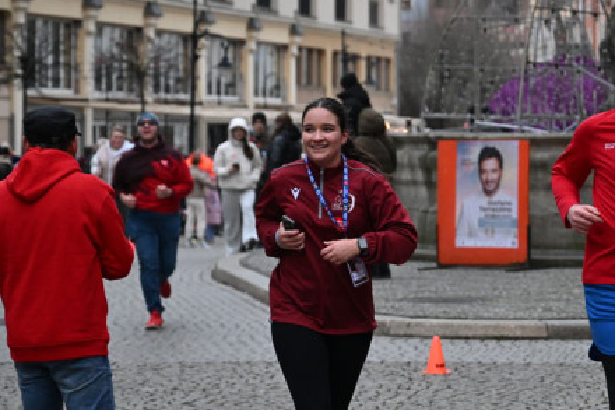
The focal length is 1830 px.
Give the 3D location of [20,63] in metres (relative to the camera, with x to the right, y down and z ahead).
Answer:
(-7.64, -3.75, 49.37)

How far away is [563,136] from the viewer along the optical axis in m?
20.8

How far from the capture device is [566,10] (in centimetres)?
2417

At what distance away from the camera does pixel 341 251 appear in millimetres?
6876

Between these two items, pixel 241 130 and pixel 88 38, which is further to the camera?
pixel 88 38

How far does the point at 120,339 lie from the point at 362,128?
4.83m

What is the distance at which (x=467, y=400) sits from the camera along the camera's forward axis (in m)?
11.1

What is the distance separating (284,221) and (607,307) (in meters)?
1.27

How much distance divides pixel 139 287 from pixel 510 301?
5.54 metres

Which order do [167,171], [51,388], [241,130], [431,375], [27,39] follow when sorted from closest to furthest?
[51,388] → [431,375] → [167,171] → [241,130] → [27,39]

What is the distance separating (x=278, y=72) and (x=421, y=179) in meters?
49.5

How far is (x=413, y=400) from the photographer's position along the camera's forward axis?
11.2m

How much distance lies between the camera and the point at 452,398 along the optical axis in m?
11.3

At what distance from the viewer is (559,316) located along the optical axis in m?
15.2

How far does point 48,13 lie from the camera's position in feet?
180

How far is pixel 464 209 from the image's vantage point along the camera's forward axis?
20.7m

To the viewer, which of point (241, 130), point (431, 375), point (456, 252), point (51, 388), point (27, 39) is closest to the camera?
point (51, 388)

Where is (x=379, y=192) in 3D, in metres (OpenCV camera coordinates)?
(0.28, -0.05, 7.21)

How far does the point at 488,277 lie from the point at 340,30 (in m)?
58.5

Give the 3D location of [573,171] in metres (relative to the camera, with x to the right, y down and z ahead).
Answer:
(1.06, -0.13, 7.23)

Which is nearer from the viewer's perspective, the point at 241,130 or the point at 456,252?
the point at 456,252

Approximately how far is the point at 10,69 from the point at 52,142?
44682mm

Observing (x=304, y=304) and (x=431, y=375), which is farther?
(x=431, y=375)
